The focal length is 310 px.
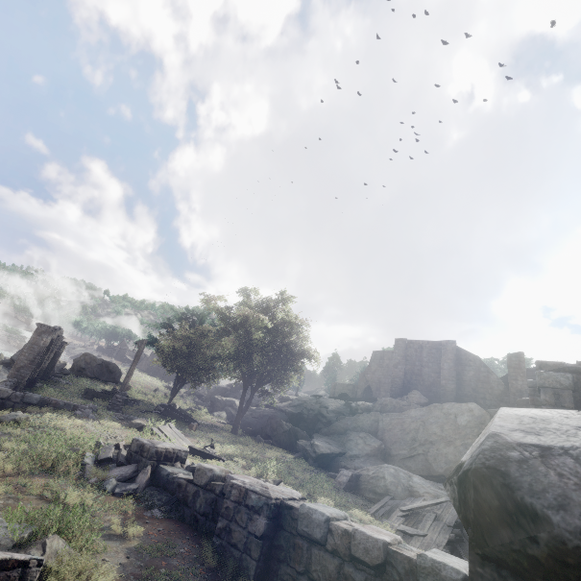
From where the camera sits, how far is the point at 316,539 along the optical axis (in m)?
5.60

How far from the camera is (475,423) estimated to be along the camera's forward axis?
71.7 feet

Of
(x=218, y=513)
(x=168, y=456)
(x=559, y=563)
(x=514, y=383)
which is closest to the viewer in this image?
(x=559, y=563)

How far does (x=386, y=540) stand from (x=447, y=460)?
19.7m

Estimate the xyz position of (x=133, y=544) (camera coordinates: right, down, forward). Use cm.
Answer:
(-301, 492, 598)

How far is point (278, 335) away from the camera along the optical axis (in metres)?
27.0

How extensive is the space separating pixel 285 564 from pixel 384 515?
10113 millimetres

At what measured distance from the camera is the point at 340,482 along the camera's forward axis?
17.5 metres

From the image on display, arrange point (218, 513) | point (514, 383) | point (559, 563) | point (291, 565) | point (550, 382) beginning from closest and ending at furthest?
point (559, 563), point (291, 565), point (218, 513), point (550, 382), point (514, 383)

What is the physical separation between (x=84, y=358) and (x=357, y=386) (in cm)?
3921

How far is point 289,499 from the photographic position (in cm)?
653

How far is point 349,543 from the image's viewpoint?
209 inches

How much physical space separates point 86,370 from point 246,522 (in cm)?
3910

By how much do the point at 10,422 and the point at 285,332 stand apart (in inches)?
764

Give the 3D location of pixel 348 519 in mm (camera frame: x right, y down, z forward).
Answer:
(1152, 4584, 6108)

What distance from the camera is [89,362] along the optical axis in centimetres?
3768

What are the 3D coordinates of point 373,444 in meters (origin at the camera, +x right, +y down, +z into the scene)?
(6.62, 12.41, 24.46)

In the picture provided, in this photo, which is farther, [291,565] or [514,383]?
[514,383]

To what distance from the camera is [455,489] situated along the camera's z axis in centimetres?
98

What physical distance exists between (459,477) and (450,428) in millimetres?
26294

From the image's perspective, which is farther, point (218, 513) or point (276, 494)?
point (218, 513)

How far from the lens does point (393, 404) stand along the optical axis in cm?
2831
